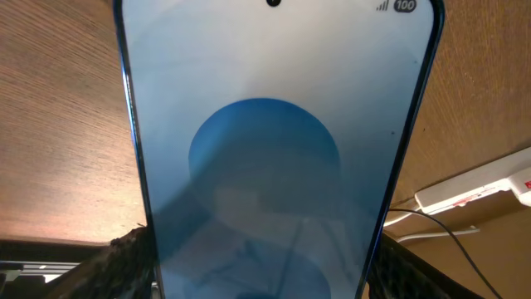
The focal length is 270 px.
Q: What's the distance to the phone at (274, 166) from the camera position? Use millimetres. Reply in plain English.
A: Its depth is about 73 millimeters.
Q: up/down in my cam frame to face the phone at (274, 166)
Reply in plain English.
A: Shift up, then it points at the phone at (274, 166).
Q: How big is the sideways gap from the hand to the phone at (274, 166), and which way? Use millimetres. Reply in plain English.
A: Close to 3 millimeters to the right.
